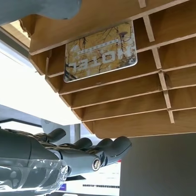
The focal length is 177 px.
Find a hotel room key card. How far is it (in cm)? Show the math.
Pixel: (101, 50)
Edges: (64, 60), (135, 42)
Size in pixels = √((135 − 64)² + (60 − 42)²) = 73 px
Physical size ≈ 5.3 cm
Distance from the camera = focal length × physical size / size in pixels = 177 × 5.3 / 73 = 12.9 cm
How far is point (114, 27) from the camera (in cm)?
12.2
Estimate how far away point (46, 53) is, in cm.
17.6
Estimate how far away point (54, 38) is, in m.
0.14
